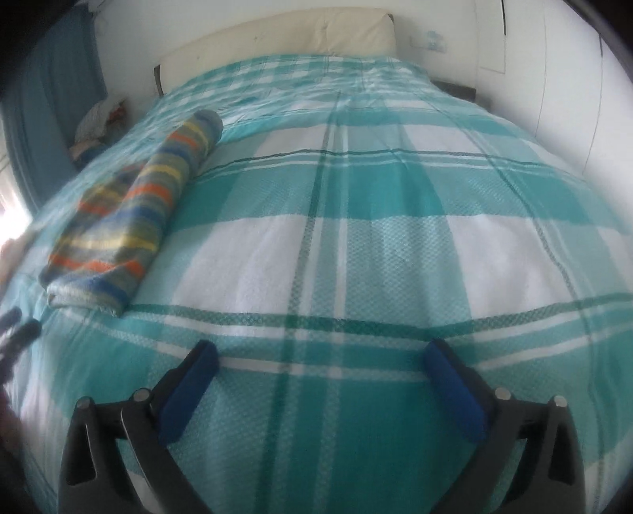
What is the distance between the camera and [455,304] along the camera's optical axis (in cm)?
10.3

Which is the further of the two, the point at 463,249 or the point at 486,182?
the point at 486,182

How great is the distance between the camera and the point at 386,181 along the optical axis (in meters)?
0.171

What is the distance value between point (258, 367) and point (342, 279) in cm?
5.7

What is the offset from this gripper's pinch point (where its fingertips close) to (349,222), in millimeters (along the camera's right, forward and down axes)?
(16, 17, -68)

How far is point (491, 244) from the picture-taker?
4.80 inches

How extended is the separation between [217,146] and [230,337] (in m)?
0.268

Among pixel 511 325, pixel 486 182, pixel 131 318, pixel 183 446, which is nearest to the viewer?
pixel 183 446

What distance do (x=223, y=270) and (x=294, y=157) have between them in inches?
5.26

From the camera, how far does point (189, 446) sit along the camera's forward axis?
0.232ft

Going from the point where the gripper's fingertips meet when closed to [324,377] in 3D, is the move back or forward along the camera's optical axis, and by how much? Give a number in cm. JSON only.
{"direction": "back", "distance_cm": 4.1}

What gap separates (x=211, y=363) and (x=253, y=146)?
0.236 m

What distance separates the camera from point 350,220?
14.8 centimetres

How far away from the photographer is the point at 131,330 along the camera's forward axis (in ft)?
0.358

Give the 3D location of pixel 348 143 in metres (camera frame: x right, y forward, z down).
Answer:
(0.026, 0.217, -0.129)

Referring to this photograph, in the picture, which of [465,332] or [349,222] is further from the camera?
[349,222]

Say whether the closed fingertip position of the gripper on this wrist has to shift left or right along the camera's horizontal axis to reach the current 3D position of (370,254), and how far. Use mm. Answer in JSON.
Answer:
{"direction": "right", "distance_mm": 25}

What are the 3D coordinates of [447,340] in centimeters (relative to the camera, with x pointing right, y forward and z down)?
(5.4, 9.3, 2.9)

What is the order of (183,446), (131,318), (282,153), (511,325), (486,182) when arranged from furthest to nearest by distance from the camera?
(282,153) → (486,182) → (131,318) → (511,325) → (183,446)

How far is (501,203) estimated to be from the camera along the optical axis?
0.461 feet

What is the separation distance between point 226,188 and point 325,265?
12.8cm

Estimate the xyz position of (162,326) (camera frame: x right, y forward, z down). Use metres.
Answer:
(-0.086, 0.109, 0.028)

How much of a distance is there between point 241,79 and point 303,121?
43.12 inches

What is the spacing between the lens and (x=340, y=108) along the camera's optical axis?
0.309 meters

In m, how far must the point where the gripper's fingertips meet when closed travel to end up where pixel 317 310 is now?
0.029

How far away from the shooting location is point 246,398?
0.084 meters

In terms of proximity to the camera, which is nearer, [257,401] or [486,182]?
[257,401]
